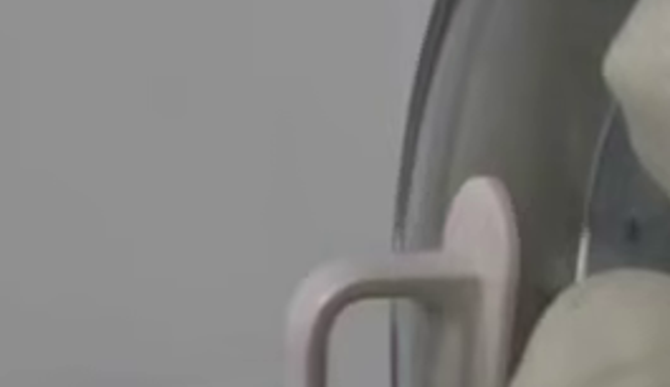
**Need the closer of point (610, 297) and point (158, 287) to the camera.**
Point (610, 297)

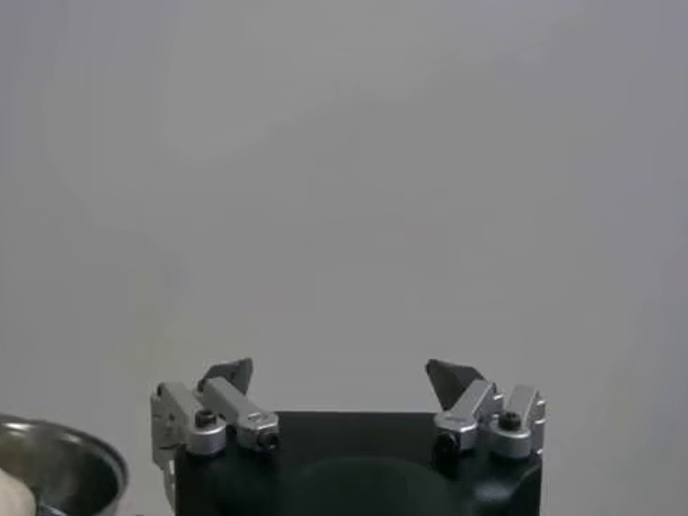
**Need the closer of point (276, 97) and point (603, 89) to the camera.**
Point (603, 89)

